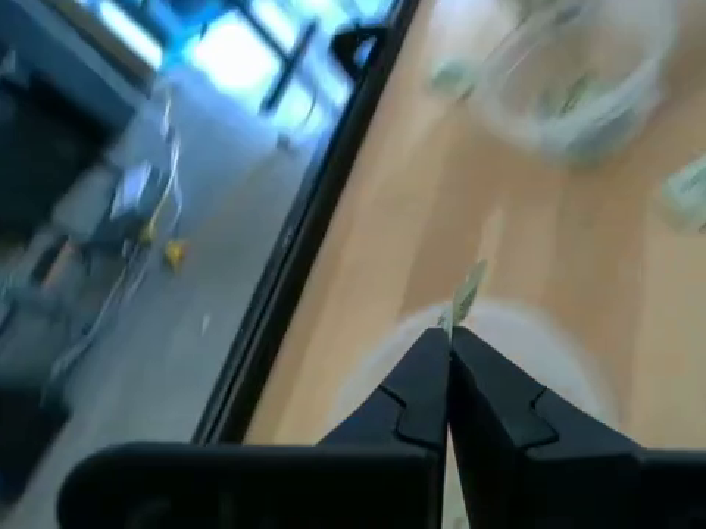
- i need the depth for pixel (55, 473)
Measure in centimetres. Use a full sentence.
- From where the picture was taken, pixel (55, 473) is about 221cm away.
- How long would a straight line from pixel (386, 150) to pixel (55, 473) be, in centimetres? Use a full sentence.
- The estimated distance from pixel (55, 473) to pixel (386, 150) is 249cm.
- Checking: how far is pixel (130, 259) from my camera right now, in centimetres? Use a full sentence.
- Pixel (130, 259) sits 290cm from the camera.
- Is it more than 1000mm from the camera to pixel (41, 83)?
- yes
